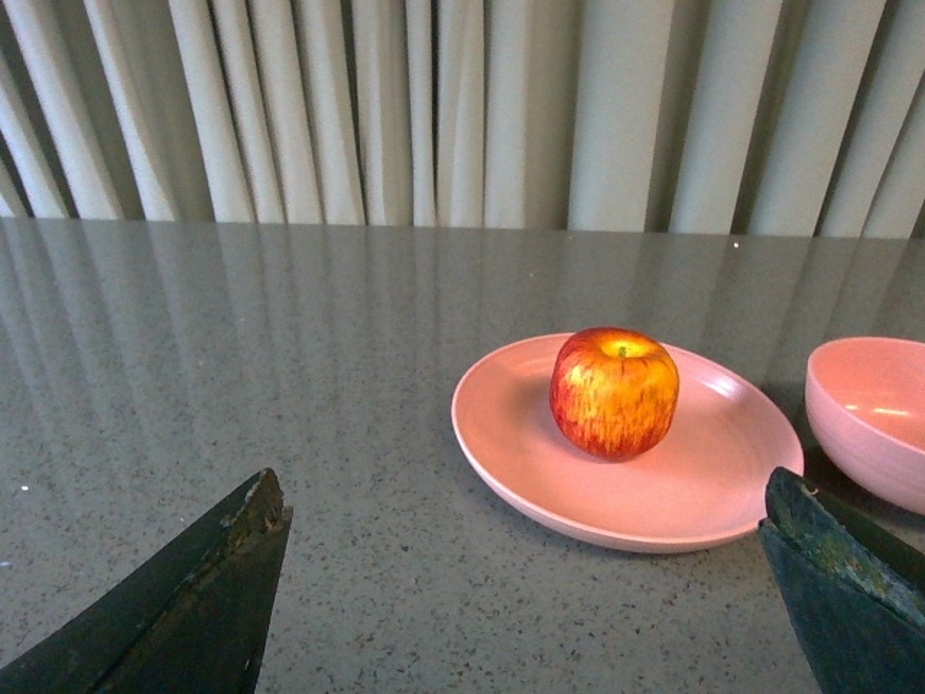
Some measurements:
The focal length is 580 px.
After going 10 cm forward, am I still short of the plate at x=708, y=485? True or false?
true

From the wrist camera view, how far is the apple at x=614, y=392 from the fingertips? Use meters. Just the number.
0.211

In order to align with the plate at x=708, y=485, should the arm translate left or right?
right

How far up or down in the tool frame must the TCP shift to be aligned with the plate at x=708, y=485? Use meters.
0.150 down

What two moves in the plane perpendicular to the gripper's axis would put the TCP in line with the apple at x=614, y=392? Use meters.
0.071 right and 0.098 down

